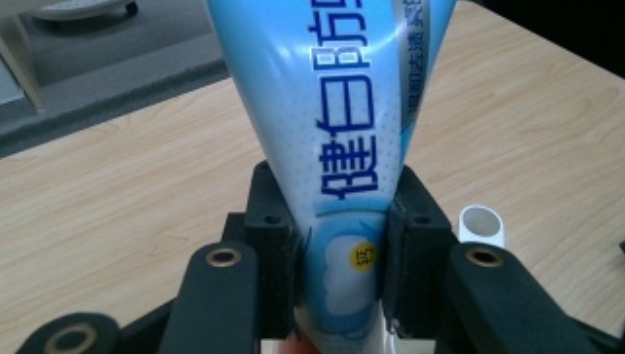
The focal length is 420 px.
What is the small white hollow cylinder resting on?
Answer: It is resting on a light wood-look surface.
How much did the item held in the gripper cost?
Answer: The photo doesn't show what it cost, so I can't tell.
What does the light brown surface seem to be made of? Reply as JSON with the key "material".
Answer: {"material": "wood or wood-look laminate"}
Is pixel (x=439, y=187) further away from the camera than the blue toothpaste tube @ (x=331, y=98)? Yes or no?
Answer: Yes
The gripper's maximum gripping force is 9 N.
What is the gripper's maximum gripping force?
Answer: 9 N
